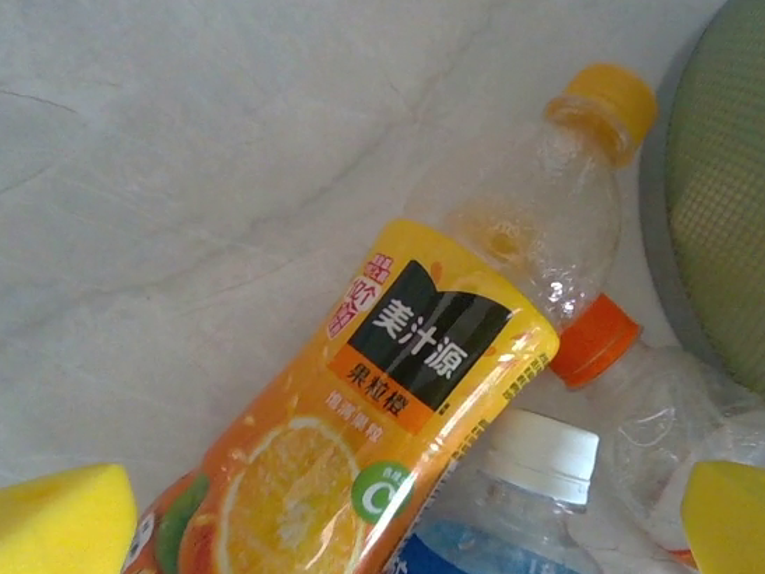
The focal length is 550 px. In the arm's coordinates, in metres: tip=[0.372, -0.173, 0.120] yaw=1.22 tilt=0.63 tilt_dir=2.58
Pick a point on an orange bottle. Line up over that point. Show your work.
Orange bottle: at (385, 424)
Where the gripper would land: (382, 457)
Gap right in the picture ≈ 0.000 m
Gap up in the picture ≈ 0.008 m
Picture right, in the arm's axes = (cos(yaw), sin(yaw)) = (cos(1.22), sin(1.22)) = (0.344, 0.939)
Picture up, in the arm's axes = (-sin(yaw), cos(yaw)) = (-0.939, 0.344)
Move = gap right * picture right + gap up * picture up = 0.000 * (0.344, 0.939) + 0.008 * (-0.939, 0.344) = (-0.008, 0.003) m
Goal = tip + move = (0.372, -0.173) + (-0.008, 0.003) = (0.364, -0.170) m
Length of the move = sqrt((-0.008)^2 + 0.003^2) = 0.009 m
Lined up before the move (within 0.02 m)? 0.009 < 0.02, so yes
